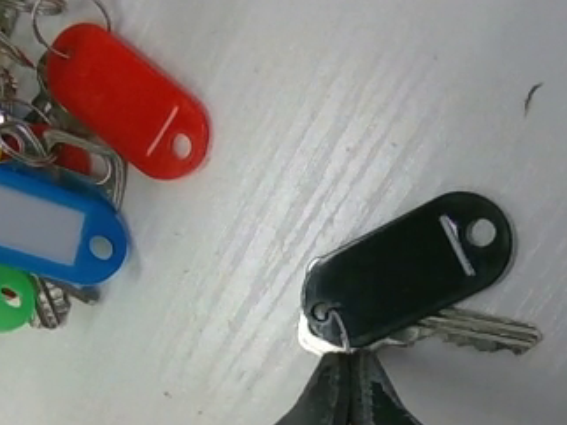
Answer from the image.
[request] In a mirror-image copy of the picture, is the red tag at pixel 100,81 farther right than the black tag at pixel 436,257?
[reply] yes
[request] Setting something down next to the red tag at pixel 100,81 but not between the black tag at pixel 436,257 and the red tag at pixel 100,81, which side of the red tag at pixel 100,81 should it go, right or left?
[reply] left
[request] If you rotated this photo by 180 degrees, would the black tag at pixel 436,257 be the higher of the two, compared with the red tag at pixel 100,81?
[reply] yes
